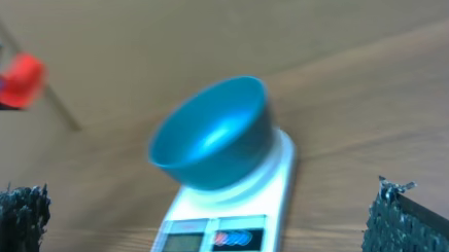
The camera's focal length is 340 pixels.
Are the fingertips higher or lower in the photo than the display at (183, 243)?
Higher

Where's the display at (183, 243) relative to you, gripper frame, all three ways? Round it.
Left: 1 inch, then down: 10 inches, then forward: 8 inches

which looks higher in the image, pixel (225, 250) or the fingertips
The fingertips

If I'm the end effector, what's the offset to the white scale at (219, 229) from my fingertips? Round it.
Right: 0 inches, then down: 9 inches, then forward: 7 inches

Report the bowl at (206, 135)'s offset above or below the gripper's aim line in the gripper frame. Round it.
Down: 8 inches

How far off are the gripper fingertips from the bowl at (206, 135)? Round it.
~16 inches

